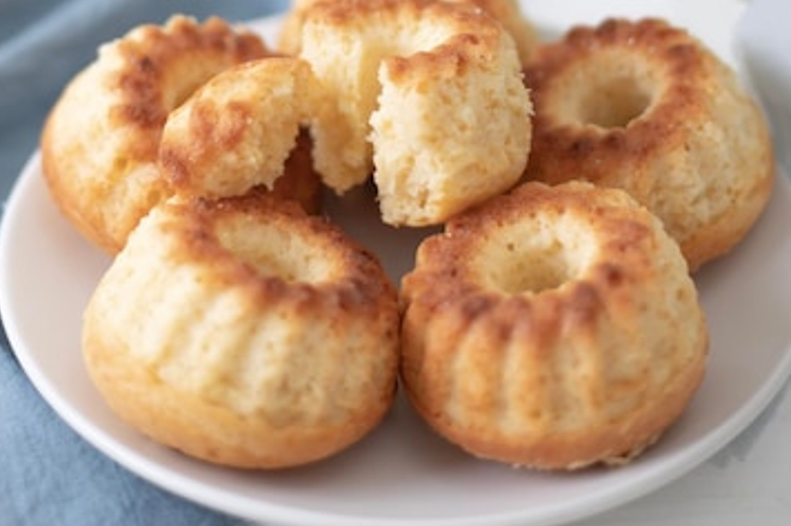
Work out how far the surface at (738, 189) is from the camera's viewpoint. I need it in centimeters. Return JSON.
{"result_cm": 74.4}
Where along the depth axis is the mini bundt cake at (243, 334), counting from the camera (centimeters)? Return JSON.
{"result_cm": 66.8}
What's the camera depth reading for the surface at (567, 100) (centimeters)? Return JSON.
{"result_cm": 77.6}
Find the distance between the surface at (145, 249) and the camera. I need it in centimeters. Return JSON.
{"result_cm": 68.8}
